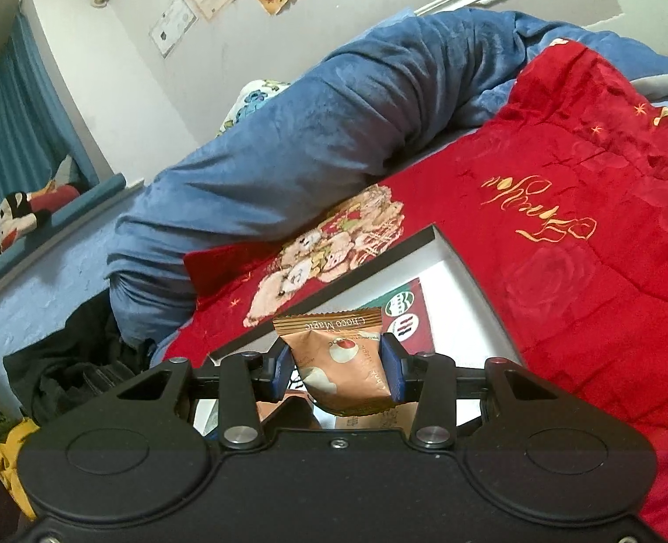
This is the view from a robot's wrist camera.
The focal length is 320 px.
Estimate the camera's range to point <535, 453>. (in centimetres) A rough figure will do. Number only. 4
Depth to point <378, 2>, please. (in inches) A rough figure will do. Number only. 32
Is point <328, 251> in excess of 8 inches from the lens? Yes
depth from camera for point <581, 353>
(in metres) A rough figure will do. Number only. 0.13
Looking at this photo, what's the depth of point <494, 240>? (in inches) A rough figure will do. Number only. 11
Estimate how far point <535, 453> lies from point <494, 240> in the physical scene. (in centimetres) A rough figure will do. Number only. 27
